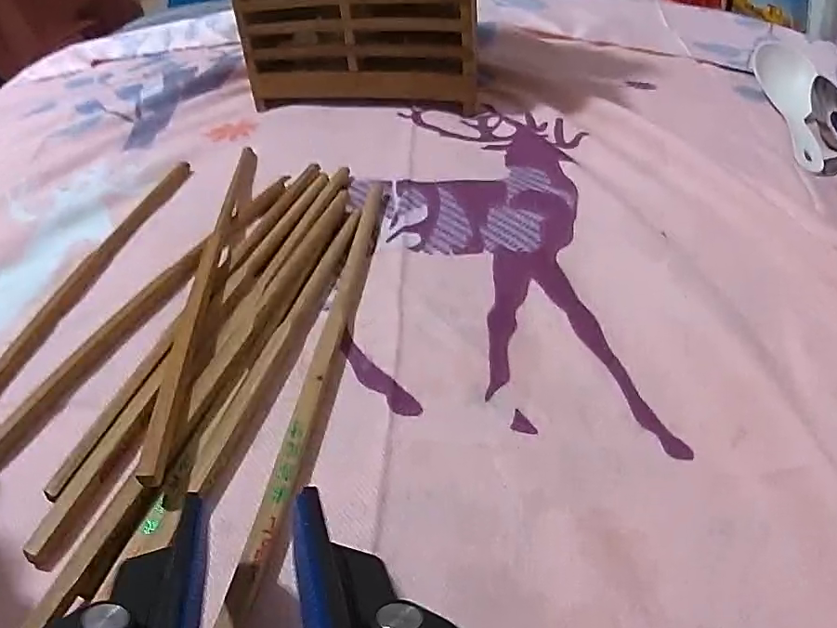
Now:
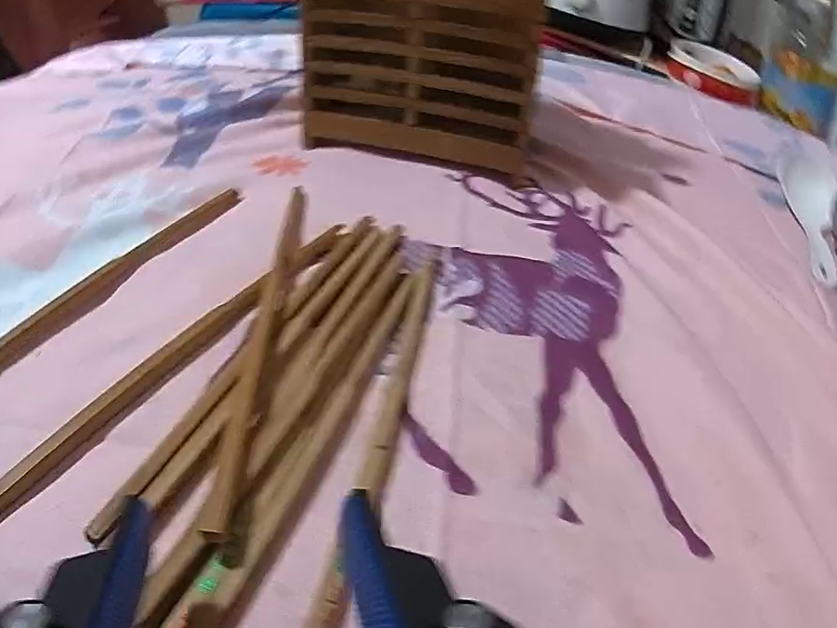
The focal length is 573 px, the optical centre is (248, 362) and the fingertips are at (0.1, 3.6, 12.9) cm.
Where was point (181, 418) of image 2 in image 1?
[129, 378]
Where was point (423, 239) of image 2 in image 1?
[369, 176]
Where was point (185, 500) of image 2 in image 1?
[133, 453]
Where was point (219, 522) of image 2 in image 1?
[156, 465]
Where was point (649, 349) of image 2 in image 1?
[613, 253]
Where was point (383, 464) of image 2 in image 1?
[322, 395]
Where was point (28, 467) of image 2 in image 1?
out of view
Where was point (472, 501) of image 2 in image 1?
[417, 421]
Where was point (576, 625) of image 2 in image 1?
[536, 543]
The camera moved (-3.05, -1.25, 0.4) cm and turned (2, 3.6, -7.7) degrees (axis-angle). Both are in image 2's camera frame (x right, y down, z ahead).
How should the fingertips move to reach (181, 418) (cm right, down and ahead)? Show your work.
In image 1: (129, 378)
Lens distortion: small
With the camera's turn undone = (129, 378) rotated by (-2, -3.6, 7.7) degrees = (88, 380)
Disparity in x = 88 − 181 = -93 px
Pixels from centre = 88 − 248 = -160 px
Depth = (focal length × move right − pixels from centre × move ahead) ÷ disparity = (573 × (-3.05) − (-160) × 0.4) ÷ (-93) = (-1747.65 − (-64)) ÷ (-93) = -1683.65 ÷ (-93) = 18.1 cm
Right of the camera = (x − centre x) × depth ÷ focal length = (181 − 248) × 18.1 ÷ 573 = -2.1 cm
Down from the camera = (y − centre y) × depth ÷ focal length = (418 − 362) × 18.1 ÷ 573 = 1.8 cm
From the fingertips = (right, down, depth) − fingertips = (-2.1, 1.8, 18.1) − (0.1, 3.6, 12.9) = (-2.2, -1.8, 5.2) cm
Is that point where the fingertips would close? no
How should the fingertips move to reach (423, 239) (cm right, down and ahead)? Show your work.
In image 1: (369, 176)
Lens distortion: small
With the camera's turn undone = (369, 176) rotated by (-2, -3.6, 7.7) degrees = (353, 215)
Disparity in x = 353 − 423 = -70 px
Pixels from centre = 353 − 248 = 105 px
Depth = (focal length × move right − pixels from centre × move ahead) ÷ disparity = (573 × (-3.05) − 105 × 0.4) ÷ (-70) = (-1747.65 − 42) ÷ (-70) = -1789.65 ÷ (-70) = 25.6 cm
Right of the camera ≈ 8.2 cm
Down from the camera ≈ -5.8 cm
From the fingertips = (right, down, depth) − fingertips = (8.2, -5.8, 25.6) − (0.1, 3.6, 12.9) = (8.1, -9.4, 12.7) cm
Is that point where the fingertips would close? no
